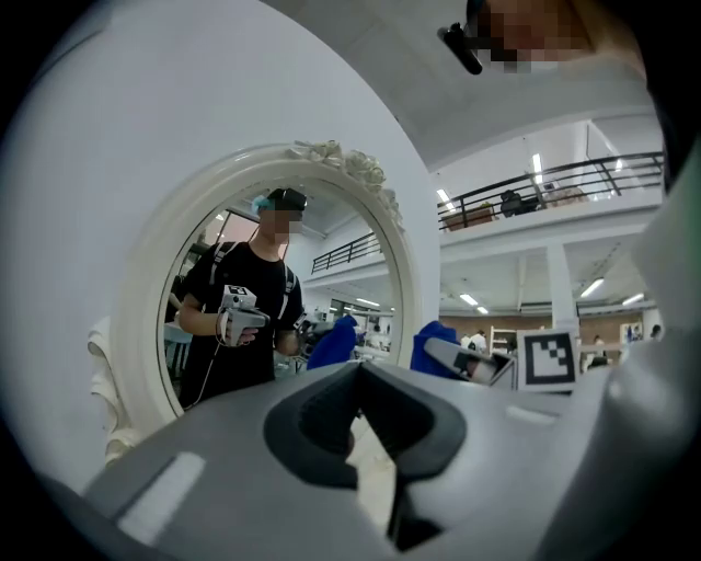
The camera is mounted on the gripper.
From this vantage point, how far off is the surface at [469, 367], in centimeters?
15.5cm from the camera.

Is the gap between the camera and the surface at [443, 185] smaller than 800cm? (yes/no)
yes

Could you estimate how far the surface at [409, 403] is from the camera, in centimeters?
6.3cm, roughly.

State how much farther from the camera the surface at [460, 236] is than the surface at [420, 353]. Give it in centimeters.
My estimate is 203.6cm.

Find which of the surface at [427, 299] and the surface at [467, 195] lies farther from the camera.
Looks like the surface at [467, 195].

Please estimate how far the surface at [460, 236] lies from the surface at [469, 367]. Give it in centimeters.
It's about 270.4cm.

